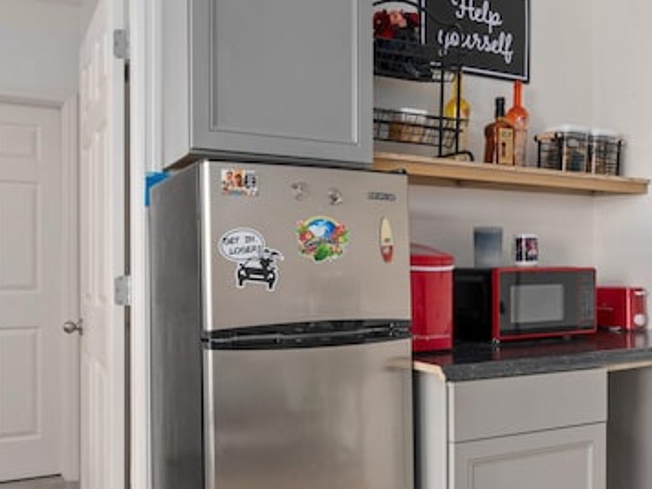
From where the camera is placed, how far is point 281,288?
64.3 inches

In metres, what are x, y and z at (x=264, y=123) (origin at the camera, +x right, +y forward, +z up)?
(-0.15, 1.74, 0.30)

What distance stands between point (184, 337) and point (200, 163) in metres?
0.44

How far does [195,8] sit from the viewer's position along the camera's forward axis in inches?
66.6

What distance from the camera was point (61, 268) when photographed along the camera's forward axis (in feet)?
13.2

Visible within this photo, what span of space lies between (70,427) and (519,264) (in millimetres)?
2750

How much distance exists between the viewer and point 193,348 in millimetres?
1668

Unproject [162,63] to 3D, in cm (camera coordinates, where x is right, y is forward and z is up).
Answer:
(-48, 209, 53)

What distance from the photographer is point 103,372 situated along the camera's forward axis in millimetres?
2352

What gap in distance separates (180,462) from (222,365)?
379mm

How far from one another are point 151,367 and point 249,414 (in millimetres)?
594

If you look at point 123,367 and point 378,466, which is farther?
point 123,367

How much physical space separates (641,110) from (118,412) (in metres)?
2.18

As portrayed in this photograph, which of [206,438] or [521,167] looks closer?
[206,438]

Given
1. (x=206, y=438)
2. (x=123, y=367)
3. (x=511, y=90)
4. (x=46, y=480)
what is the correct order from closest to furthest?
(x=206, y=438) → (x=123, y=367) → (x=511, y=90) → (x=46, y=480)

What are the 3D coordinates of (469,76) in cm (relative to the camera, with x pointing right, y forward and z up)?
(53, 257, 61)

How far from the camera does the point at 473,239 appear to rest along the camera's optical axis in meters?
2.51

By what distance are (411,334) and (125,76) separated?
1.24 m

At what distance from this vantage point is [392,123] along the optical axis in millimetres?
2262

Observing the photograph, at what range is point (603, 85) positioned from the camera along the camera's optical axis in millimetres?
2816

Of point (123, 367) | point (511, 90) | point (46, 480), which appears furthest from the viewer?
point (46, 480)

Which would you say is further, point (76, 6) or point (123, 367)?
point (76, 6)

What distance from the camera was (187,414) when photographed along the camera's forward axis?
5.63ft
